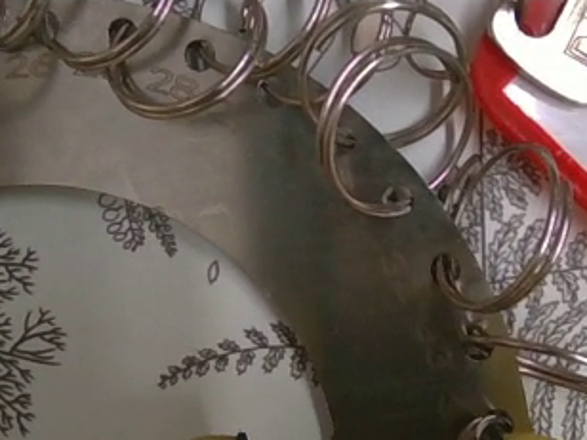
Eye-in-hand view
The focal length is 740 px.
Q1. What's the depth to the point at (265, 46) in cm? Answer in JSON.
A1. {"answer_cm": 10.7}

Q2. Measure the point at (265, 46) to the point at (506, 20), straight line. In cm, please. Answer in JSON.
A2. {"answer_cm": 3.4}

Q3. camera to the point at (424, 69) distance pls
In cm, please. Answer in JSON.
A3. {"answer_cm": 10.4}

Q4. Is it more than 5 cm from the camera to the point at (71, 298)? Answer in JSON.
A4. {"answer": true}

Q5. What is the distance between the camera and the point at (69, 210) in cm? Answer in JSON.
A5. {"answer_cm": 11.3}

